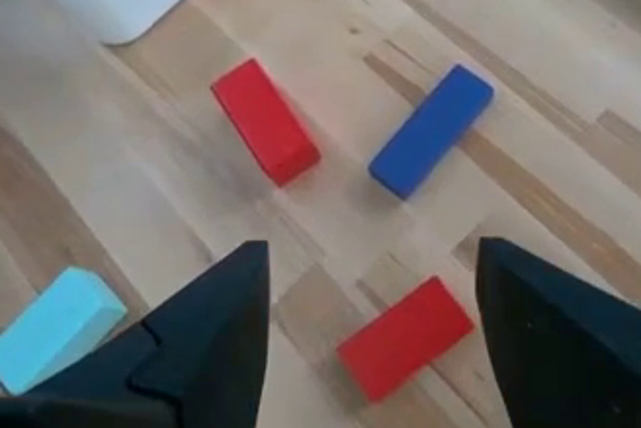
**Question:** In the image, which direction should the purple block located at <428, 129> be nudged to increase its distance from the red block located at <266, 122>, left or right?
1. right 2. left
**Answer:** 1.

**Question:** From the camera's viewpoint, would 'go right of the purple block located at <428, 129>' be a good hint for finding the red block located at <266, 122>?
1. no 2. yes
**Answer:** 1.

